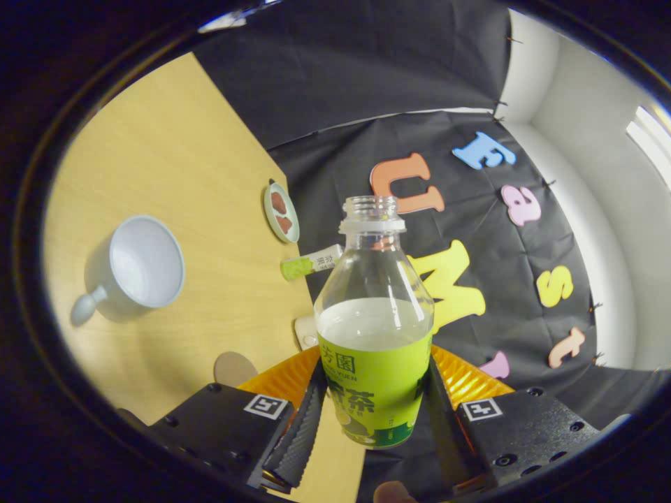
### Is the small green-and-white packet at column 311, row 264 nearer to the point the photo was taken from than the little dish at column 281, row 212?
Yes.

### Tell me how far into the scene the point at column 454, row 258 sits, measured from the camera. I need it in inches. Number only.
30.2

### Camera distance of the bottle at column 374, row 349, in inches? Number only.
3.5

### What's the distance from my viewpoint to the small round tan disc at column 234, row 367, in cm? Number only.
30.1

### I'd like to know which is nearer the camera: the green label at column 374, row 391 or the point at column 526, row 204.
green label at column 374, row 391

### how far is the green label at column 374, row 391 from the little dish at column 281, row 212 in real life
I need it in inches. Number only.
29.8

